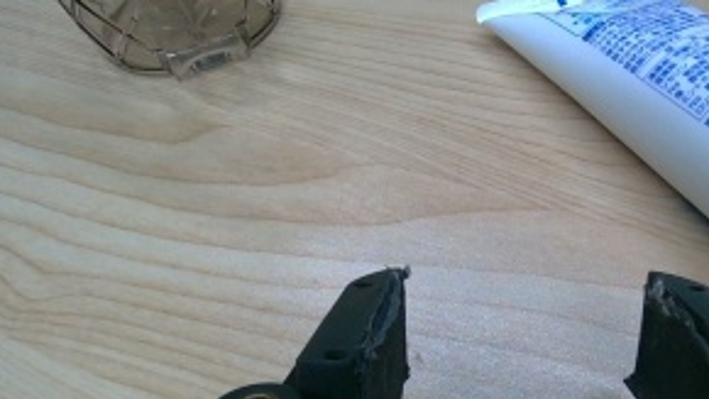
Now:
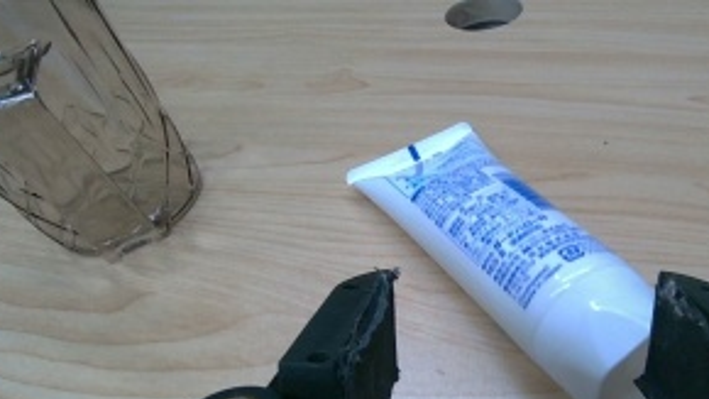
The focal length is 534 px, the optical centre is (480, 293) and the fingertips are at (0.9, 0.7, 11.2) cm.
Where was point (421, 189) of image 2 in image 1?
[599, 26]
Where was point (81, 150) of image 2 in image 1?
out of view
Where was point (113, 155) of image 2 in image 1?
out of view
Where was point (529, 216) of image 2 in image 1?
out of view
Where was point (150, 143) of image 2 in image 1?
out of view
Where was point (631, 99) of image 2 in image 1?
out of view
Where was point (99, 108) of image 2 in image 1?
out of view
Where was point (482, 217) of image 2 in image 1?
[704, 59]
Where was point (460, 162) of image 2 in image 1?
[642, 2]
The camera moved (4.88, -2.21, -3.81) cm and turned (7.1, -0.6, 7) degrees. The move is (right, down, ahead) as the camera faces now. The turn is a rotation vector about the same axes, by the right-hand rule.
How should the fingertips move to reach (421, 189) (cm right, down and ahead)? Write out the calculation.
In image 1: (599, 26)
Lens distortion: small
Corrected for the turn = (599, 26) rotated by (-7.1, 0.6, -7) degrees = (571, 92)
Disparity in x = 571 - 421 = 150 px
Pixels from centre = 571 - 480 = 91 px
Depth = (focal length · move right - pixels from centre · move ahead) / disparity = (534 · 4.88 - 91 · (-3.81)) / 150 = (2605.92 - (-346.71)) / 150 = 2952.63 / 150 = 19.7 cm
Right of the camera = (x - centre x) · depth / focal length = (421 - 480) · 19.7 / 534 = -2.2 cm
Down from the camera = (y - centre y) · depth / focal length = (189 - 293) · 19.7 / 534 = -3.8 cm
From the fingertips = (right, down, depth) - fingertips = (-2.2, -3.8, 19.7) - (0.9, 0.7, 11.2) = (-3.1, -4.5, 8.5) cm
Between the fingers? no
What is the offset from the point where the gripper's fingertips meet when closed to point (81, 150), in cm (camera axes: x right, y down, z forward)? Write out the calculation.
In image 1: out of view, so can't triangulate
Depth by eye ≈ 17.7 cm
Right of the camera ≈ -13.4 cm
Down from the camera ≈ -4.8 cm
From the fingertips = (right, down, depth) - fingertips = (-13.4, -4.8, 17.7) - (0.9, 0.7, 11.2) = (-14.3, -5.5, 6.5) cm
Between the fingers? no
